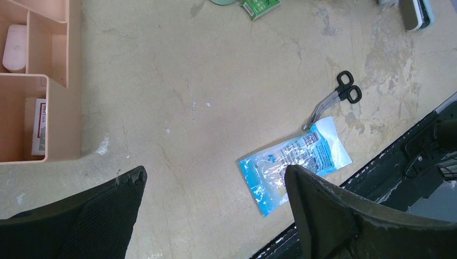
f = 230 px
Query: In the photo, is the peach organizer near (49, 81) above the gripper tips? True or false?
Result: true
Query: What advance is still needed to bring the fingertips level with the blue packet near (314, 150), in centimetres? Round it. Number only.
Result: 14
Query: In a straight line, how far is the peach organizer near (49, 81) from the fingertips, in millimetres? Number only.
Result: 198
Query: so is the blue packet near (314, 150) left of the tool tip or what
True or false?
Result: false
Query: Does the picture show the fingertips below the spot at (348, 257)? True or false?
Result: false
